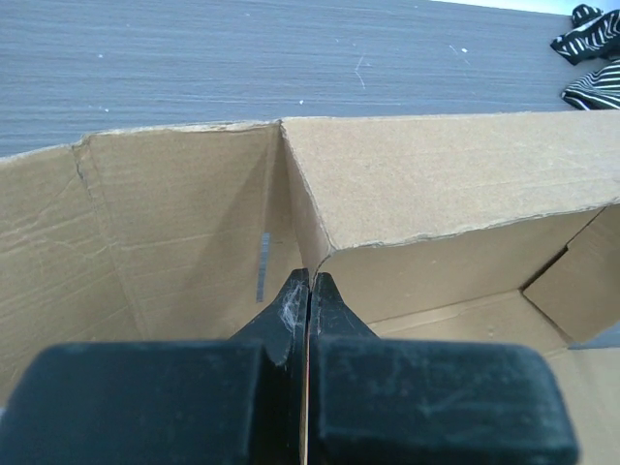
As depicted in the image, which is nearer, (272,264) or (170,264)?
(170,264)

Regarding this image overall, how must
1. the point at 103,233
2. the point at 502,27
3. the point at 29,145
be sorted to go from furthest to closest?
the point at 502,27 → the point at 29,145 → the point at 103,233

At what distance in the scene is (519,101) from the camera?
473 millimetres

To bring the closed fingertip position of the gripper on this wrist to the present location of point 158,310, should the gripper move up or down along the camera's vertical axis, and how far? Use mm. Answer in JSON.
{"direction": "down", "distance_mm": 22}

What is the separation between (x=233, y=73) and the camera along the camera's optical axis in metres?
0.394

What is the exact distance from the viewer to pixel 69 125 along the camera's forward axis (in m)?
0.325

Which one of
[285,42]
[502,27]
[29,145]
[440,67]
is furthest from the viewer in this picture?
[502,27]

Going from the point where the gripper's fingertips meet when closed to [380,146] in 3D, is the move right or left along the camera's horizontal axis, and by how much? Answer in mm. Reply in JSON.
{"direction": "right", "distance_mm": 30}

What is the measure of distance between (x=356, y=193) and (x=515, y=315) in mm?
252

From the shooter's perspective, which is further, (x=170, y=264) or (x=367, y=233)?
(x=170, y=264)

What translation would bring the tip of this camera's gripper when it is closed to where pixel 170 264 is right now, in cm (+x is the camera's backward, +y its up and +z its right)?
(-2.6, 0.3, -6.3)

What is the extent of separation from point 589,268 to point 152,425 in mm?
310

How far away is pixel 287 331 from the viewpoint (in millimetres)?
88

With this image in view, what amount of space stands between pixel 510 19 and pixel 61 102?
0.602 metres

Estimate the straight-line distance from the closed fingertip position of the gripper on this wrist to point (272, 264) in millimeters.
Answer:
52

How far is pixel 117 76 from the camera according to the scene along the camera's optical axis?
36.1 centimetres

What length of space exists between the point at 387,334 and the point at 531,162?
0.546ft

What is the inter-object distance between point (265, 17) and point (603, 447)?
1.705 ft

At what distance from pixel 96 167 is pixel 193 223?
0.044m

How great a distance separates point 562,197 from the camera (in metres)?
0.151

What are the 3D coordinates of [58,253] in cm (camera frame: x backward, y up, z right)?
(-14.5, -0.7, -9.7)

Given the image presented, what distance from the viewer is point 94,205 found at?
0.142 metres

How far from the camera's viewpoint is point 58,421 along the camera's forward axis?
1.20 inches

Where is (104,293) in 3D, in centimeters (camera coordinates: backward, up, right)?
(-16.9, -2.6, -9.2)

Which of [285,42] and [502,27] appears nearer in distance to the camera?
[285,42]

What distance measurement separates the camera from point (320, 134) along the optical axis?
5.79 inches

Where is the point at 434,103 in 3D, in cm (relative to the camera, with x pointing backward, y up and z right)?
(-43.8, 15.2, 14.3)
